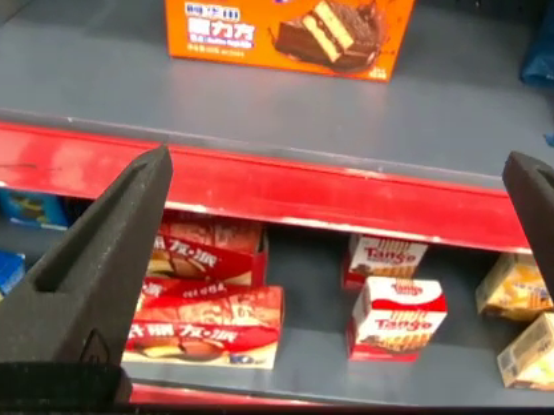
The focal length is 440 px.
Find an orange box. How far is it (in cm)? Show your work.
Position in the image: (292, 4)
Edges: (165, 9), (412, 9)
Size in pixels = 412 - 165 = 247 px
Actual size ~ 17.7 cm
Distance = focal length * actual size / size in pixels = 440 * 17.7 / 247 = 31.5 cm
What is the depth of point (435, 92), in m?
0.348
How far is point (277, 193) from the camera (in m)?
0.276
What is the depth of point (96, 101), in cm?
28.3
